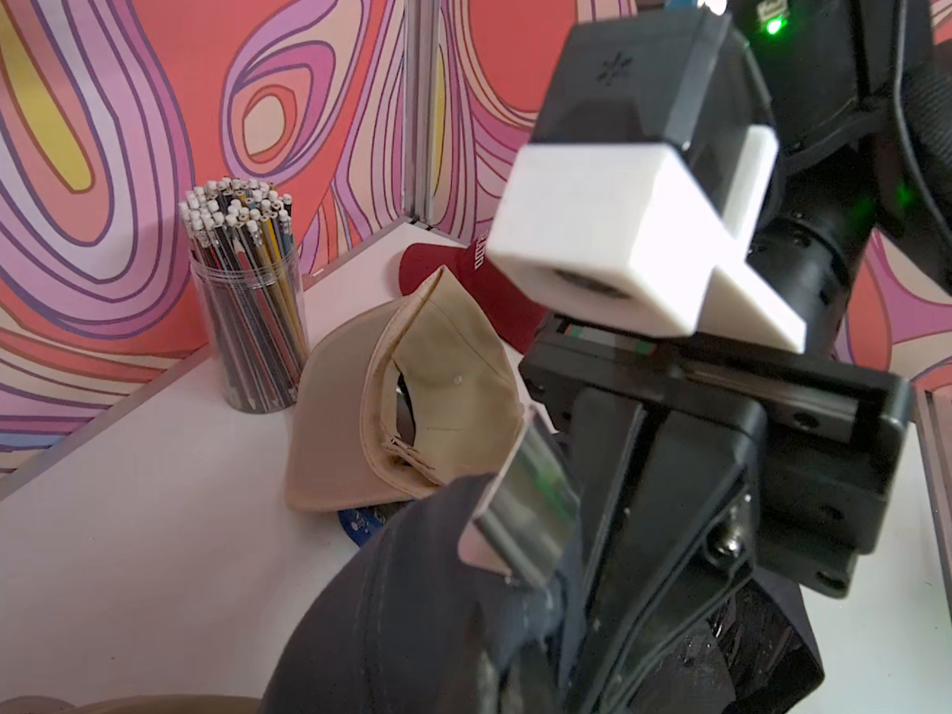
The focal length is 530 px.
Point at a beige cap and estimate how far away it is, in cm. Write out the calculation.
Location: (427, 338)
Edge pixels: (287, 474), (503, 348)
Span in pixels = √((503 - 287)² + (474 - 348)²) = 250 px
Physical span ≈ 22.4 cm
Distance = focal length × physical span / span in pixels = 530 × 22.4 / 250 = 47.5 cm
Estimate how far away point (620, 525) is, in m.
0.129
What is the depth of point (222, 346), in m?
0.466
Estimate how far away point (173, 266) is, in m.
0.532
